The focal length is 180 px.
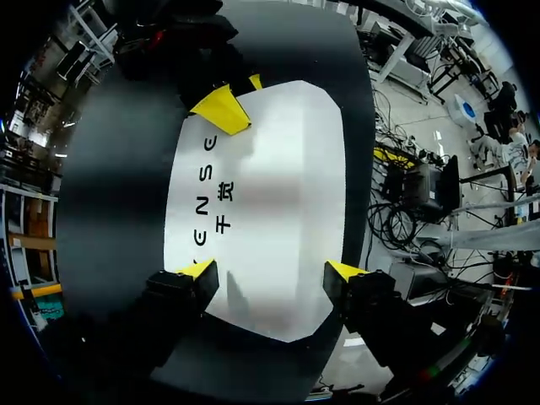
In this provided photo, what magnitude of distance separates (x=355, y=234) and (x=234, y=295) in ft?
0.510

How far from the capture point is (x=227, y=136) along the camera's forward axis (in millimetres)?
132

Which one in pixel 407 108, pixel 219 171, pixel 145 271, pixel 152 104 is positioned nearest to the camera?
pixel 219 171

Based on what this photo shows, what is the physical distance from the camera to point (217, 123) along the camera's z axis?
117mm

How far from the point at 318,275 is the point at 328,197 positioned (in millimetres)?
56

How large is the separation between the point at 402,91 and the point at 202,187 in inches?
74.07

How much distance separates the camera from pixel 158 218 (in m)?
0.197

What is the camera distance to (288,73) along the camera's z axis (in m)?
0.224

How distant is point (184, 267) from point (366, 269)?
3.124ft

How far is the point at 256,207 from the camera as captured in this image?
113 millimetres

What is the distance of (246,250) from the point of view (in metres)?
0.112

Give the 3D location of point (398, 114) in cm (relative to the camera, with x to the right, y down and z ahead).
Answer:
(104.5, -69.0, 106.8)

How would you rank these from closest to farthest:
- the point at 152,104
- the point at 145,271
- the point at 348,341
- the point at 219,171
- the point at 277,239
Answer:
the point at 277,239, the point at 219,171, the point at 145,271, the point at 152,104, the point at 348,341

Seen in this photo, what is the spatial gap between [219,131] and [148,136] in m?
0.165

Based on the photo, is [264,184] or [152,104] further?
[152,104]

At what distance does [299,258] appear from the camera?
9.9 cm

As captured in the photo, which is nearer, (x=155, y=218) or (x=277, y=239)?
(x=277, y=239)

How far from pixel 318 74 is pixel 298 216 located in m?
0.247

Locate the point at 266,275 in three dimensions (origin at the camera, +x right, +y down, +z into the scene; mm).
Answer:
(-3, 48, 104)

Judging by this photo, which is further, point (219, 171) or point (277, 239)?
point (219, 171)

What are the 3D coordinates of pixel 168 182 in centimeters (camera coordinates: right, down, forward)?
(-13.3, -2.0, 20.3)

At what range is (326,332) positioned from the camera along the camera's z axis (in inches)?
7.01

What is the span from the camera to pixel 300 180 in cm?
10.4
